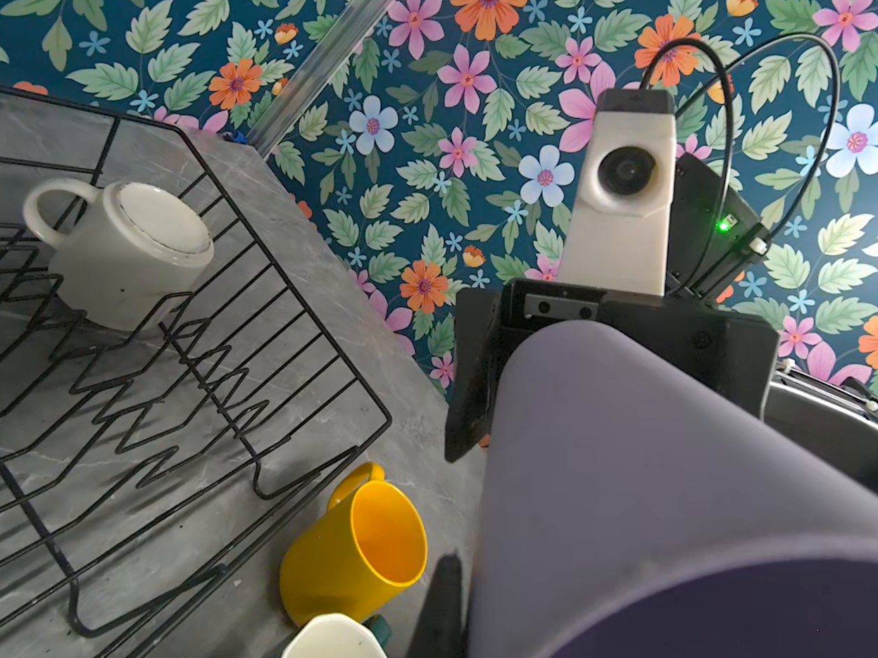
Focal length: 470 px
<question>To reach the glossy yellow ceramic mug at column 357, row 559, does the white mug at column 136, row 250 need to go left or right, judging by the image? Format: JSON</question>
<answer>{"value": "right"}</answer>
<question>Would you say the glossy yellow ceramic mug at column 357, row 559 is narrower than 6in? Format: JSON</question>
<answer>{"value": true}</answer>
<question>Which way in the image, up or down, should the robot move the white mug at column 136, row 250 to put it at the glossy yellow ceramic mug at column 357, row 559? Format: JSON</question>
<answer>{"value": "down"}</answer>
